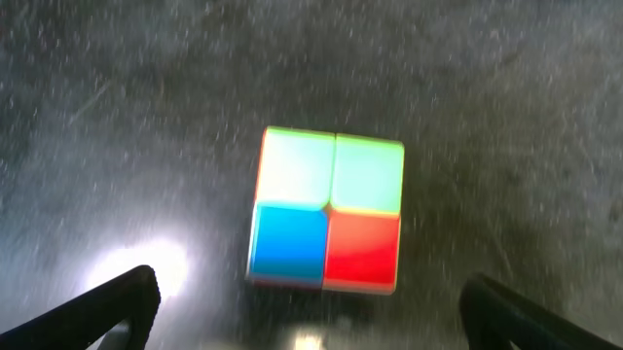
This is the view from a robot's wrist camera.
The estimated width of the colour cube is 50 millimeters.
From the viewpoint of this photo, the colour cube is 107 millimeters away.
